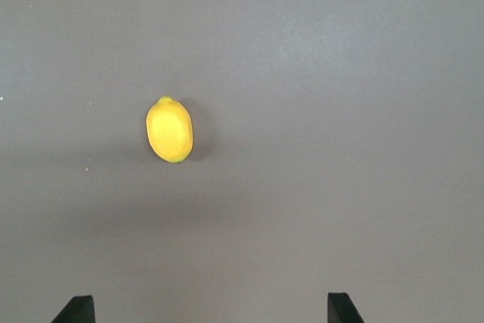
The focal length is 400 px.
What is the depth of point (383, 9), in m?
0.538
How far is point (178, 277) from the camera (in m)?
0.621
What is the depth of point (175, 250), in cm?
61.3
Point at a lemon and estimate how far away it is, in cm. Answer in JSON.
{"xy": [167, 119], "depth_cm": 51.9}
